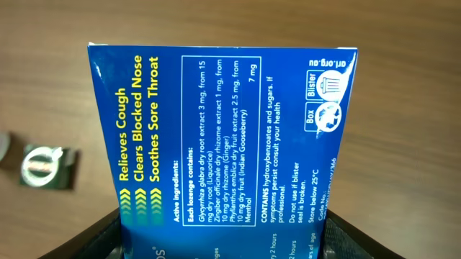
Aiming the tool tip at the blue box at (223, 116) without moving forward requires 0.1 centimeters to the left and 4.2 centimeters up.
